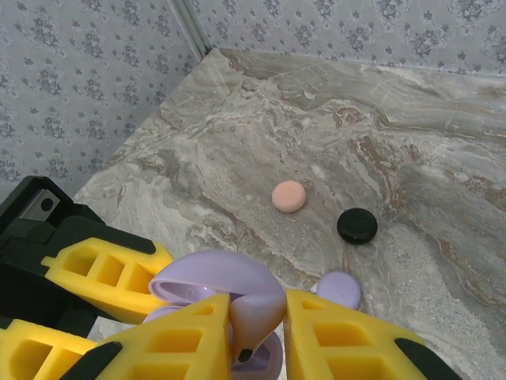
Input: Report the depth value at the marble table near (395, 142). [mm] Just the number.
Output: 458
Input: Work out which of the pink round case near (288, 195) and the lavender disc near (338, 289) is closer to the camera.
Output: lavender disc
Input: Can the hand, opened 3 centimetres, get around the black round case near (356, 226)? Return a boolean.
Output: False
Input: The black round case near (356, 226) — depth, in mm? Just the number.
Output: 386
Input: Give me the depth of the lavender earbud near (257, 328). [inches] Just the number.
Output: 3.3
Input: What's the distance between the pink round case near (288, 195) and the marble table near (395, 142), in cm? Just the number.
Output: 18.0
